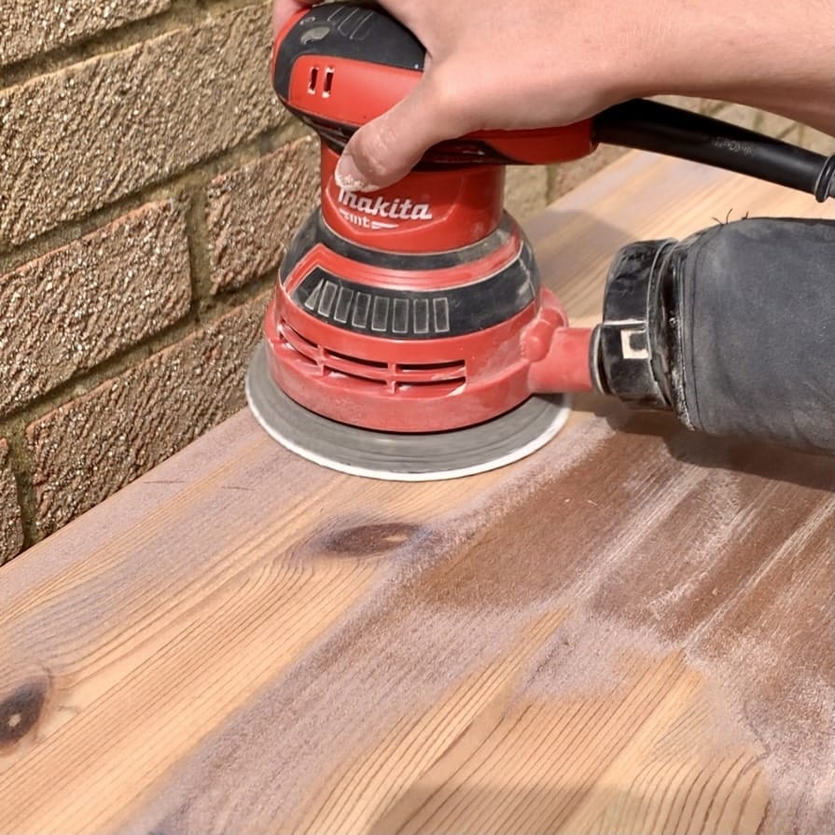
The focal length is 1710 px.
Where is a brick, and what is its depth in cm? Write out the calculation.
Pixel: (140, 417)
Opposite edges: (35, 495), (265, 305)
Span in pixels = sqrt((265 - 35)^2 + (495 - 305)^2) = 298 px
Physical span: about 13.3 cm
Depth = focal length * physical span / span in pixels = 1710 * 13.3 / 298 = 76.3 cm
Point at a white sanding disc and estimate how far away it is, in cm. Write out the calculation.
Pixel: (400, 446)
Opposite edges: (257, 421), (549, 440)
Span in pixels = sqrt((549 - 257)^2 + (440 - 421)^2) = 293 px
Physical span: about 11.1 cm
Depth = focal length * physical span / span in pixels = 1710 * 11.1 / 293 = 64.8 cm
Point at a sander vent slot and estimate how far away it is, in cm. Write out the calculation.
Pixel: (374, 368)
Opposite edges: (283, 343), (462, 384)
Span in pixels = sqrt((462 - 283)^2 + (384 - 343)^2) = 184 px
Physical span: about 6.9 cm
Depth = focal length * physical span / span in pixels = 1710 * 6.9 / 184 = 64.1 cm
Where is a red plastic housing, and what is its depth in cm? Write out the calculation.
Pixel: (417, 277)
Opposite edges: (301, 16), (458, 426)
Span in pixels = sqrt((458 - 301)^2 + (426 - 16)^2) = 439 px
Physical span: about 16.3 cm
Depth = focal length * physical span / span in pixels = 1710 * 16.3 / 439 = 63.5 cm
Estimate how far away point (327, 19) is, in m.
0.605
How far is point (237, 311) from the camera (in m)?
0.800
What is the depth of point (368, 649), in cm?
57.4
